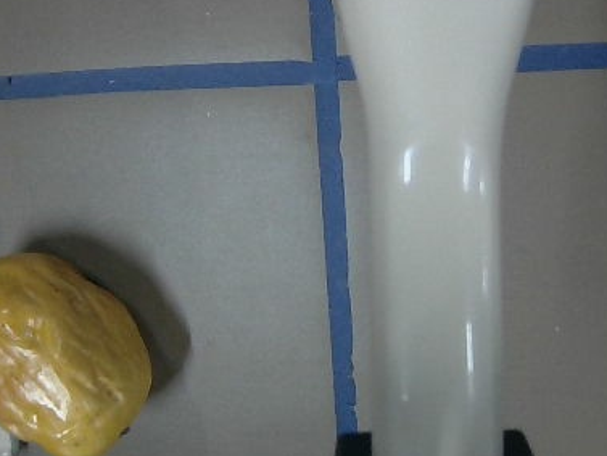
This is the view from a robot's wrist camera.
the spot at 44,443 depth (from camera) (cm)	31
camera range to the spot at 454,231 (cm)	13
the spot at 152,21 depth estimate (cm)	31
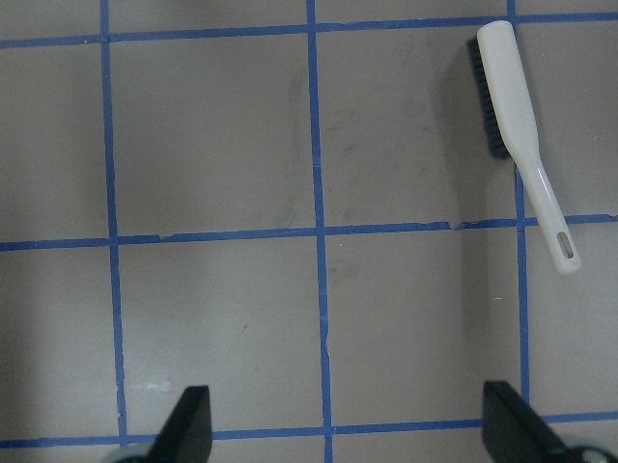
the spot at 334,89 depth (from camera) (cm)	52
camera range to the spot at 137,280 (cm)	53
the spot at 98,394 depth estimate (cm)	53
